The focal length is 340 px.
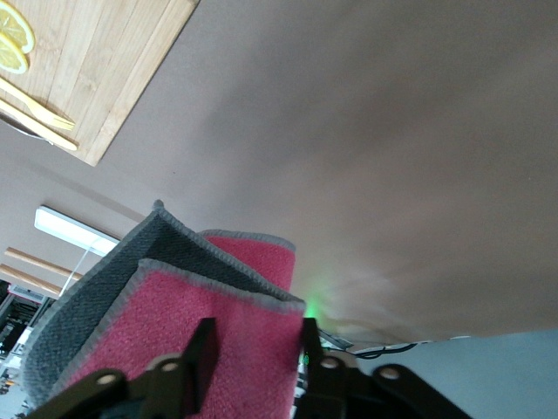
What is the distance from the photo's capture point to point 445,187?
43.5 centimetres

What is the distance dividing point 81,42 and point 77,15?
2.8 cm

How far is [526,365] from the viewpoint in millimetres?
738

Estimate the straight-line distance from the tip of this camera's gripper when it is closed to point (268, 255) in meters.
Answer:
0.052

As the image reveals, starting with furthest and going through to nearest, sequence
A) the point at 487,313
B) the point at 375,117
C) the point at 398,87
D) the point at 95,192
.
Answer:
the point at 487,313, the point at 95,192, the point at 375,117, the point at 398,87

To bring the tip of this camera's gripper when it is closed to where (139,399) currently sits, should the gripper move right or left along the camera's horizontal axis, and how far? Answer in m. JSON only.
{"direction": "left", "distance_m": 0.033}

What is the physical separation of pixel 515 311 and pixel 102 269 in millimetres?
745

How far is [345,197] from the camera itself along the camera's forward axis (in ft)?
1.592

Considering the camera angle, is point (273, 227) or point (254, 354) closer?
point (254, 354)

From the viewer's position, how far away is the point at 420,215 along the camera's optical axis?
0.486 m

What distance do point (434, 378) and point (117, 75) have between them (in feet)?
3.035

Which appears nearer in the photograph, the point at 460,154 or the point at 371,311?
the point at 460,154

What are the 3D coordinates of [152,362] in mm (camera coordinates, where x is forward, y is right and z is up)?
(120, -46, -54)

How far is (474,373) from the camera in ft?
2.586

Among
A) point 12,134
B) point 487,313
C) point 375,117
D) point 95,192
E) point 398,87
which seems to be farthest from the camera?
point 487,313

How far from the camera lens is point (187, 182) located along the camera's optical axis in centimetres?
52.1

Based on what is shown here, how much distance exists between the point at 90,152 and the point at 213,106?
0.750 feet

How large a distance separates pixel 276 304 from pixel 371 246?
430mm

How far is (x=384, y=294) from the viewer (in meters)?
0.694

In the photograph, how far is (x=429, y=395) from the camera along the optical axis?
9.6 centimetres

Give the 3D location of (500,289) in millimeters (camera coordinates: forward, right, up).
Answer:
(600, 393, -141)

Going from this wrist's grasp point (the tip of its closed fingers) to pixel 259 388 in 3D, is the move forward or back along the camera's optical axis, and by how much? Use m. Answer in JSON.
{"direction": "back", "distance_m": 0.019}

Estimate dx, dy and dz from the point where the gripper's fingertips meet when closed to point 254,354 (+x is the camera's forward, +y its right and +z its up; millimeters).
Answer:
(-11, -1, -6)

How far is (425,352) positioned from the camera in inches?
34.30

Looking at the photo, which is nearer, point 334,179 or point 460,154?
point 460,154

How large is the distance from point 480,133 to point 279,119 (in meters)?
0.223

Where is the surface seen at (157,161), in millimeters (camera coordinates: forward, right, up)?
(497, -183, 72)
